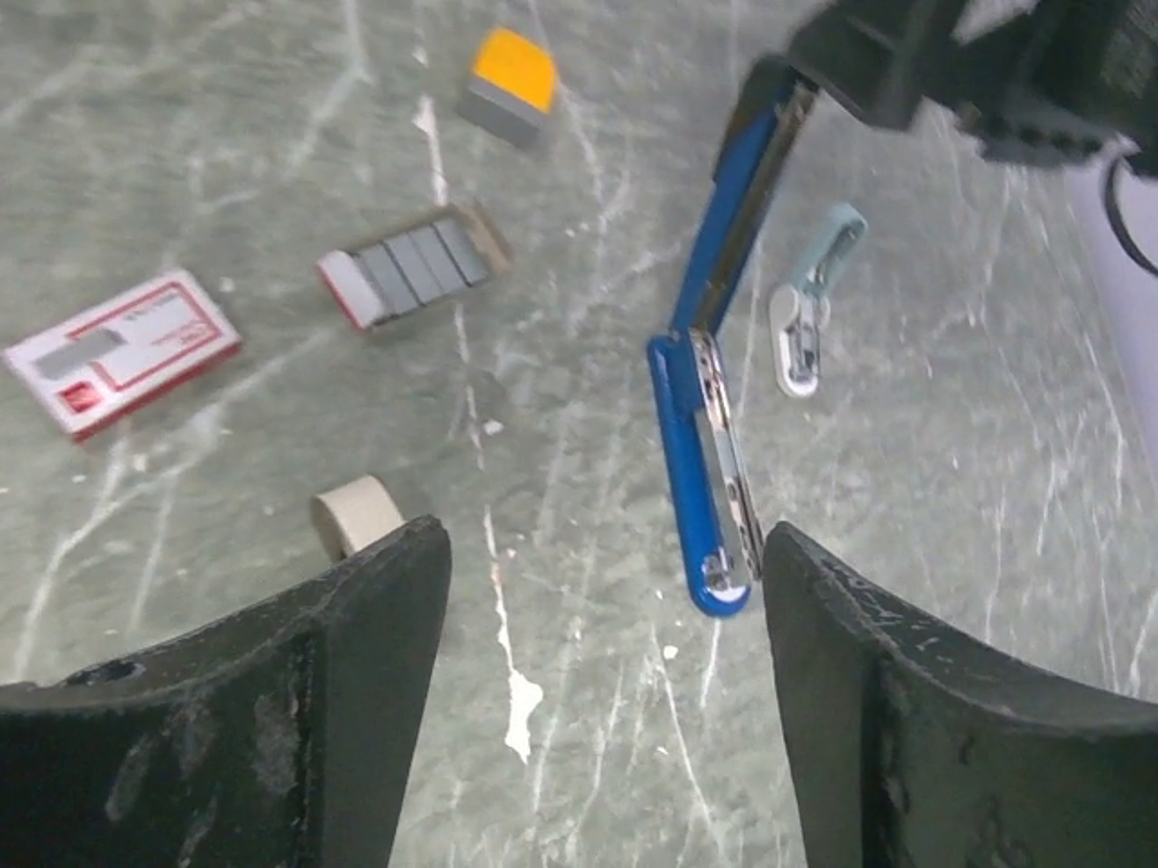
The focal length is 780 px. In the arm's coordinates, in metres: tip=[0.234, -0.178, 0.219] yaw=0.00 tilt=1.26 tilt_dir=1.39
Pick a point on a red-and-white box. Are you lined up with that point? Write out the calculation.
Red-and-white box: at (143, 342)
Spot straight below the gripper: (358, 619)
Gap right in the picture: about -0.095 m
Gap up in the picture: about 0.095 m
Picture right, in the arm's axes = (cos(yaw), sin(yaw)) = (cos(0.00), sin(0.00)) = (1.000, 0.000)
Picture up, in the arm's axes = (-sin(yaw), cos(yaw)) = (0.000, 1.000)
Move = gap right * picture right + gap up * picture up = -0.095 * (1.000, 0.000) + 0.095 * (0.000, 1.000) = (-0.095, 0.095) m
Goal = tip + move = (0.234, -0.178) + (-0.095, 0.095) = (0.139, -0.083) m
Length of the move = sqrt((-0.095)^2 + 0.095^2) = 0.134 m
Lined up (within 0.02 m)? 0.134 >= 0.02, so no
